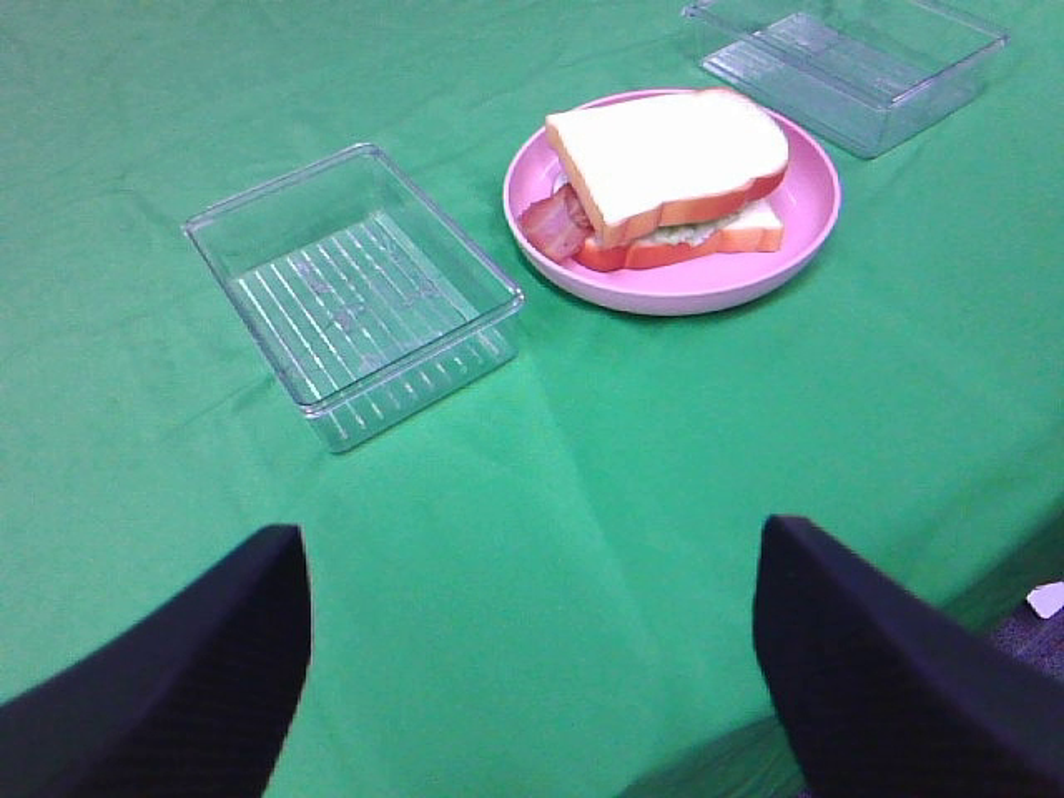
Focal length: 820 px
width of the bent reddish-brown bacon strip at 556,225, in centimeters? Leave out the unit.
3.8
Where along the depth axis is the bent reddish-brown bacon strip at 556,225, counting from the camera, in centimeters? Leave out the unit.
50.9
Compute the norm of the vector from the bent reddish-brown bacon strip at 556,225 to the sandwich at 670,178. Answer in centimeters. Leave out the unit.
7.4
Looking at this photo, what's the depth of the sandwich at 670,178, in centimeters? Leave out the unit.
49.4
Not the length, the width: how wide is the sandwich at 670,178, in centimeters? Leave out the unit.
14.4
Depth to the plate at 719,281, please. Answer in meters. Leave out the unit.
0.501
